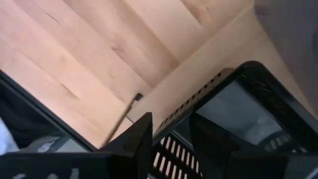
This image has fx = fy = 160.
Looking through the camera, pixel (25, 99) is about 25 cm away.
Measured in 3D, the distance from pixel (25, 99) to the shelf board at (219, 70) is 28 cm.
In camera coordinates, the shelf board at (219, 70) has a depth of 14 cm.
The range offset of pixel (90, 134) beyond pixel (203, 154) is 18 cm.
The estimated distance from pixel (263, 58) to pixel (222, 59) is 3 cm.
